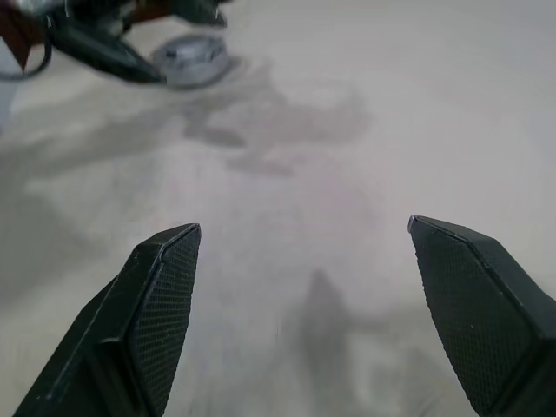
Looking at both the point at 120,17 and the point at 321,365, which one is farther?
the point at 120,17

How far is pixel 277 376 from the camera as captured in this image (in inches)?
6.29

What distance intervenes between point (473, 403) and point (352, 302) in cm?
10.8

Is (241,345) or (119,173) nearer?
(241,345)

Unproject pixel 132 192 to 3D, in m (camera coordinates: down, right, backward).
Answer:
(-0.012, -0.112, -0.269)

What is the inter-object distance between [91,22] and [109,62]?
0.043 meters

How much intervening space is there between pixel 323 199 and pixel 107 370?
19.0cm

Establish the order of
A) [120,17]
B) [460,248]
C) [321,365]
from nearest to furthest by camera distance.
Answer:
1. [460,248]
2. [321,365]
3. [120,17]

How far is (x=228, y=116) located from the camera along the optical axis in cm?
32.7

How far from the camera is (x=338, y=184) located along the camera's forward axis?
24.4 cm

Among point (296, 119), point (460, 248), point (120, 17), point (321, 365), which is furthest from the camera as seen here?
point (296, 119)

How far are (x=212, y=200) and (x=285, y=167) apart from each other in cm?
6.1

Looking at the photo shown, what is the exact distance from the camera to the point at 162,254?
0.244 feet

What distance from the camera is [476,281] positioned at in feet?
0.228

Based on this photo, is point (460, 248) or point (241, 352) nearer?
point (460, 248)

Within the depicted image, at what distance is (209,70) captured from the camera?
361 mm

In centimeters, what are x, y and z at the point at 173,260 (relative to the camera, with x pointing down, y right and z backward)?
(1.2, -2.3, -7.9)

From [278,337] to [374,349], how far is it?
0.047m

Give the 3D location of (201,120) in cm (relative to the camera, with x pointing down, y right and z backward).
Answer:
(-8.5, -7.0, -33.0)

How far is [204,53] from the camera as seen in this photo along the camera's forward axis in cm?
35.1

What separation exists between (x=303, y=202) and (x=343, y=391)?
0.395 ft

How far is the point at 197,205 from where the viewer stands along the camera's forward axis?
9.77 inches

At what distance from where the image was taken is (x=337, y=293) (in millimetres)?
183
